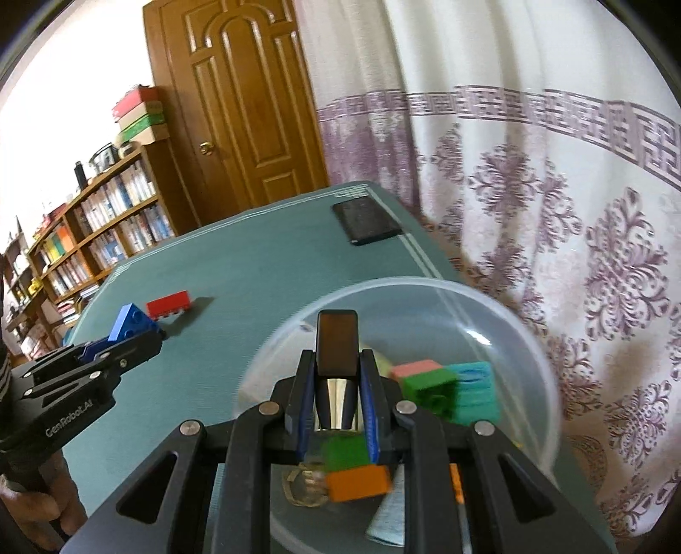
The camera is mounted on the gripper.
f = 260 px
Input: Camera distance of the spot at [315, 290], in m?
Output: That's 0.306 m.
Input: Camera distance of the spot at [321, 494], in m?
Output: That's 0.131 m.
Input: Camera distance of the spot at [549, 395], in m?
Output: That's 0.119 m.
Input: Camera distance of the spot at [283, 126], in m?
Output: That's 1.086 m.
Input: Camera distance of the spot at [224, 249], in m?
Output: That's 0.459 m.
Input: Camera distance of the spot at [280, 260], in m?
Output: That's 0.379 m.
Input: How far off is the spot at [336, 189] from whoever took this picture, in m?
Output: Close to 0.578 m.
